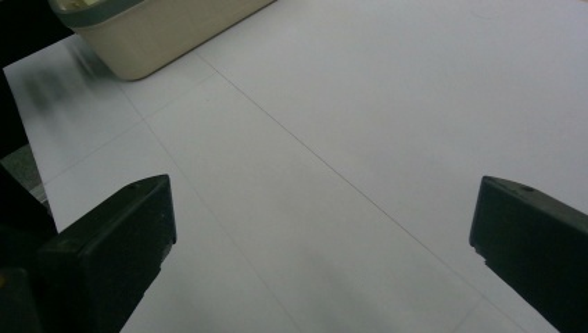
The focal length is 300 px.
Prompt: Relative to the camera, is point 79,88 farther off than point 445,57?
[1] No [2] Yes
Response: [2] Yes

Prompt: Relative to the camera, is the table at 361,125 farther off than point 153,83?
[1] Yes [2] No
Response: [2] No

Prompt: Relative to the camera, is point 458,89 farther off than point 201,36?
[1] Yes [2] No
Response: [2] No

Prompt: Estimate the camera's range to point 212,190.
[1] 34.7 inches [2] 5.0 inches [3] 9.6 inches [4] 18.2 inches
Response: [3] 9.6 inches

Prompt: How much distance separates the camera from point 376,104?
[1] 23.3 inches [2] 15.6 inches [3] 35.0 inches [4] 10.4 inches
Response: [4] 10.4 inches

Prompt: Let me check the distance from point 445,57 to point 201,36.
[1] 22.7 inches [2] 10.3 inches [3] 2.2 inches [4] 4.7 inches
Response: [2] 10.3 inches

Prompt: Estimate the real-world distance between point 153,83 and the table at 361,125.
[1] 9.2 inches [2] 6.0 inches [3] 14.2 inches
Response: [1] 9.2 inches

